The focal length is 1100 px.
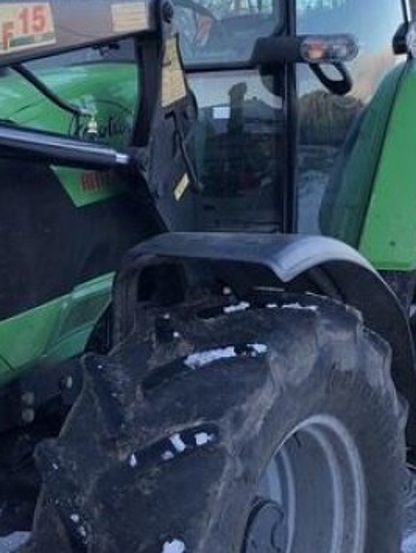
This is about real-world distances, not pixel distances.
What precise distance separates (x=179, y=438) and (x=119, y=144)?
3.38 feet

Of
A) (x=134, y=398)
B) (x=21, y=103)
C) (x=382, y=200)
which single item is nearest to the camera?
(x=134, y=398)

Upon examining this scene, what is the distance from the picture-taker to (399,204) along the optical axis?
140 inches

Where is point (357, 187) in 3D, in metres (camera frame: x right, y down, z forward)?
(0.49, -0.29, 3.65)

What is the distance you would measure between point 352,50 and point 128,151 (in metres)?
0.92

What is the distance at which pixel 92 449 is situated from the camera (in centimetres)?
204

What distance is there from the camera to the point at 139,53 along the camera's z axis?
9.16ft

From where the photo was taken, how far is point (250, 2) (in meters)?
3.14

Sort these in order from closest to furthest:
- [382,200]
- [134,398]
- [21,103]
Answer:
1. [134,398]
2. [21,103]
3. [382,200]

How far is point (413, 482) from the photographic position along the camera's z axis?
4125 millimetres

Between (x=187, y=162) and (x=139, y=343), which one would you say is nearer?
(x=139, y=343)

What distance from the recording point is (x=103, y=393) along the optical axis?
6.90 ft

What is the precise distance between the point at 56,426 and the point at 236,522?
813 millimetres

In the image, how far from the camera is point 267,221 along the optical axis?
3.21 m

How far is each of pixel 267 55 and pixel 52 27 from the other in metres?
0.82

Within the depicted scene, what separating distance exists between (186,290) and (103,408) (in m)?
0.58

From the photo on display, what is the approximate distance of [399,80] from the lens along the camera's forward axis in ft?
12.8

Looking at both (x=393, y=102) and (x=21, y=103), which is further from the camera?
(x=393, y=102)

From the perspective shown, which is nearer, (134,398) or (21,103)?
(134,398)

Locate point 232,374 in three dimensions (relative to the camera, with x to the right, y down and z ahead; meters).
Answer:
(0.05, 0.19, 2.12)

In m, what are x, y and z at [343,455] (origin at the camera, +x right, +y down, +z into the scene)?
(0.31, 0.41, 2.54)

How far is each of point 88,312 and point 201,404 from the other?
0.76 meters

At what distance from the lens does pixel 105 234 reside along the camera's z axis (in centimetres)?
274
